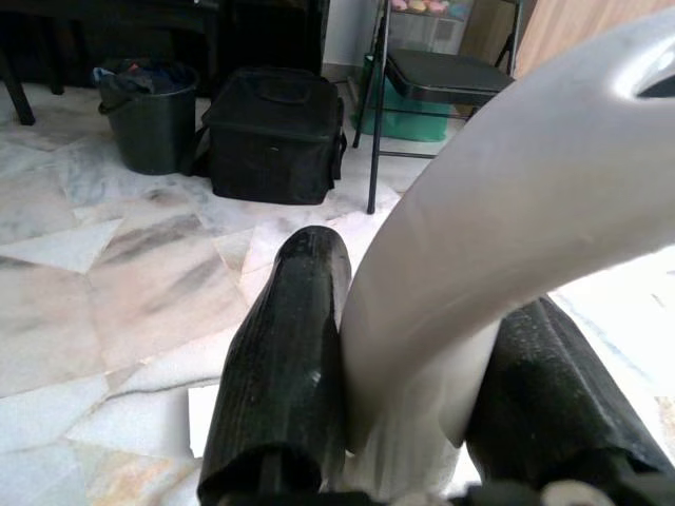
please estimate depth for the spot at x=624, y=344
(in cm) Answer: 105.9 cm
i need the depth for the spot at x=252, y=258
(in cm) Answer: 110.2 cm
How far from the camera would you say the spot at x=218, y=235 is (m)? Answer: 1.148 m
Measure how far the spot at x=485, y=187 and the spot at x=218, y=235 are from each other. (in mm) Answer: 1131 mm
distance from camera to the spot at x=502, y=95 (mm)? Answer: 83 mm
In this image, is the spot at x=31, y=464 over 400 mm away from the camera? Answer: yep
